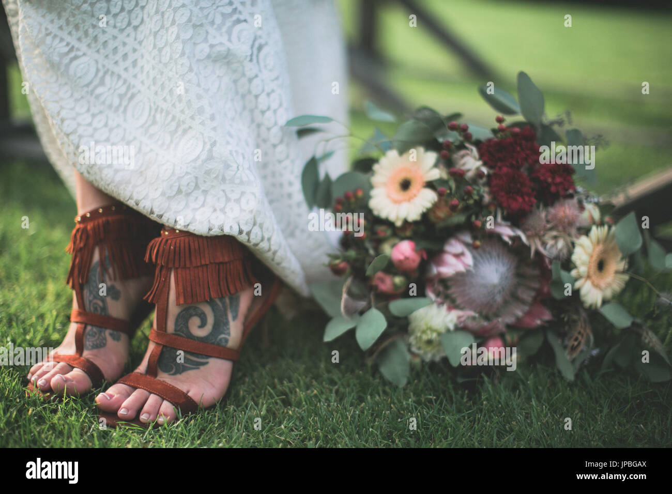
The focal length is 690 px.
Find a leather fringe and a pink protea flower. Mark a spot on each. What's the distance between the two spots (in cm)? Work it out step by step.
Leather fringe: pixel (198, 267), depth: about 65.9 cm
Pink protea flower: pixel (490, 286), depth: about 70.2 cm
Gap across the image: about 29.0 cm
Depth gap = 70.2 - 65.9 = 4.3 cm
Total distance = sqrt(gap across the image^2 + depth gap^2) = sqrt(29.0^2 + 4.3^2) = 29.3 cm
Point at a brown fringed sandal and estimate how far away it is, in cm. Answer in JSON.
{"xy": [194, 287], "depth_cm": 65.8}
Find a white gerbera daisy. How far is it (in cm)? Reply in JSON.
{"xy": [598, 266], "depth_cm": 71.8}
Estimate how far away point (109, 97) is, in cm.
67.9
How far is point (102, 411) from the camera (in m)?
0.632
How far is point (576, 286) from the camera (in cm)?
69.1
